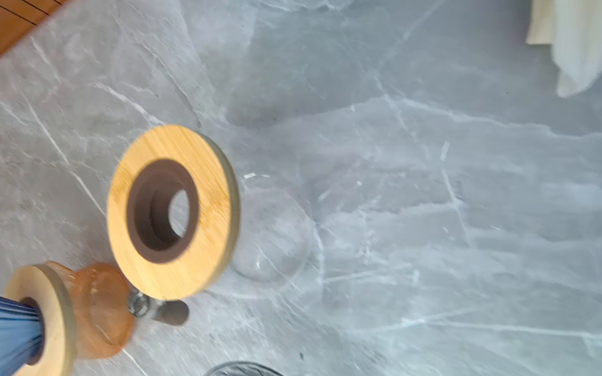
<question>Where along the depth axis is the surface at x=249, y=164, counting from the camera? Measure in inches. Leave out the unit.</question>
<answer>12.2</answer>
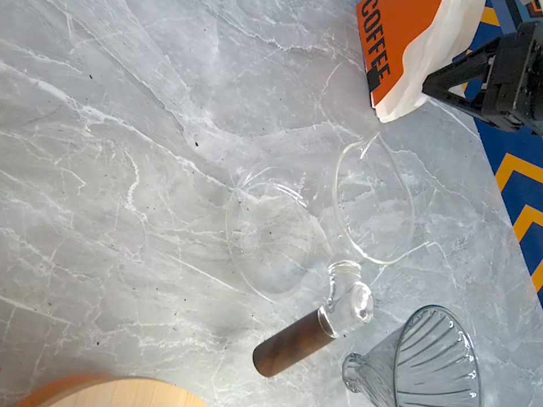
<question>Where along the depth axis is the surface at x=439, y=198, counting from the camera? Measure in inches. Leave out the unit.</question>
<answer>20.1</answer>
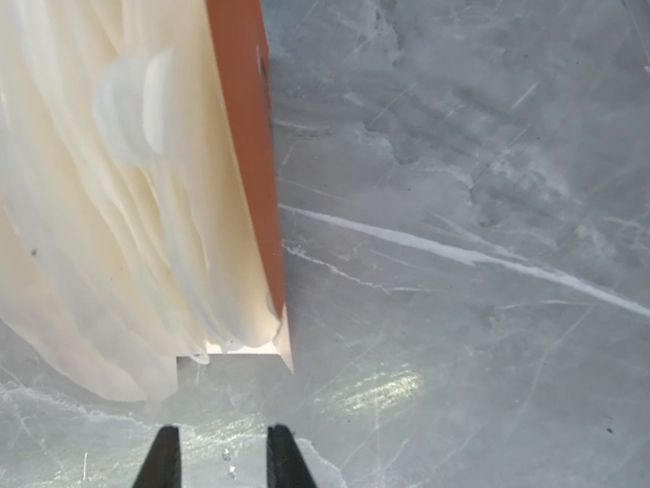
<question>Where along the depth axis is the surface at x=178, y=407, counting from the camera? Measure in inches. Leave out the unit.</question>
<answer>6.8</answer>
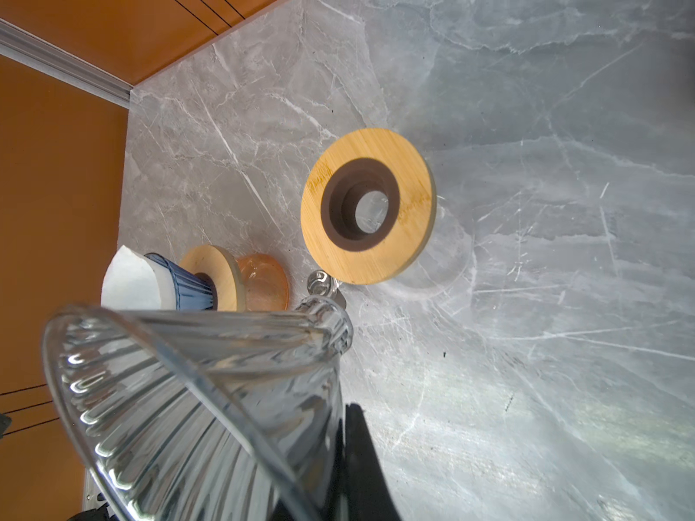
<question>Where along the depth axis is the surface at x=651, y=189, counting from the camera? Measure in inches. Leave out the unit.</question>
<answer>8.5</answer>
